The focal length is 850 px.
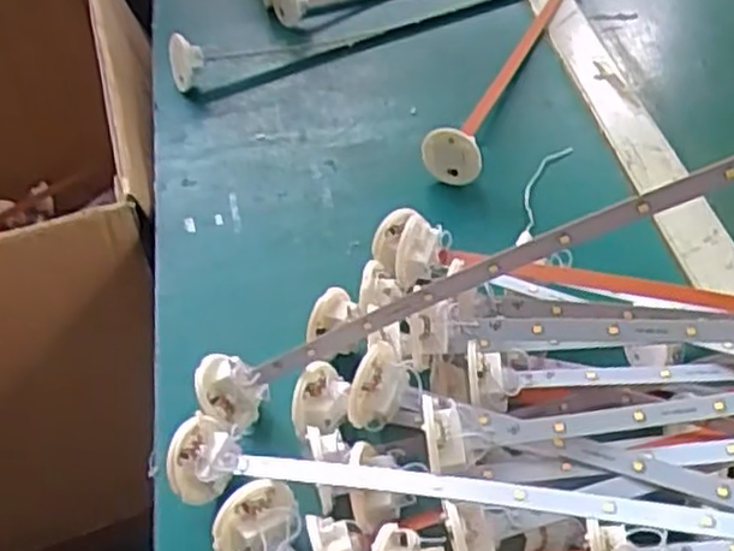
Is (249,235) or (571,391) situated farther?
(249,235)

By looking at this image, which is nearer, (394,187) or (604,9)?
(394,187)

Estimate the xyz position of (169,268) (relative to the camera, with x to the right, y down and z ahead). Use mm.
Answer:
(-116, -4, 513)

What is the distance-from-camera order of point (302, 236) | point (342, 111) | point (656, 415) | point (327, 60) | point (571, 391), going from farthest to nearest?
point (327, 60) → point (342, 111) → point (302, 236) → point (571, 391) → point (656, 415)

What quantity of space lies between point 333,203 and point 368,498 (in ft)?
0.773

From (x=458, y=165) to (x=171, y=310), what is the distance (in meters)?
0.199

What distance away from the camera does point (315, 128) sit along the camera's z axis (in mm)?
599

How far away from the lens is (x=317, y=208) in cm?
54.9

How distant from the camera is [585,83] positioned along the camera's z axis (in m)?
0.628

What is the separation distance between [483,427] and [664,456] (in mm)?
75

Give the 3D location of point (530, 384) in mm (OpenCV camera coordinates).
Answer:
(76, 50, 390)

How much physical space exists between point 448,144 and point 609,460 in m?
0.254

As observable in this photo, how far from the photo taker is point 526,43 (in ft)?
2.159

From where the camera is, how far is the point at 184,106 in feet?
2.131

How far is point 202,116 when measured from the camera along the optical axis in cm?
63.8

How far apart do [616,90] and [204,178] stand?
1.022 ft

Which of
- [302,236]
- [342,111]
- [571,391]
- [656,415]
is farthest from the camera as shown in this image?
[342,111]

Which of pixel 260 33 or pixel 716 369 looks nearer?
pixel 716 369

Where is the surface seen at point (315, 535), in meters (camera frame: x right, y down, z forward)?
(-0.021, 0.106, 0.350)

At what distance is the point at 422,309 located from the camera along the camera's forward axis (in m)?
0.373

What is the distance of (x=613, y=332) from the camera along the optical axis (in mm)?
376

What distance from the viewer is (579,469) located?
0.350 metres

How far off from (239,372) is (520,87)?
0.329m
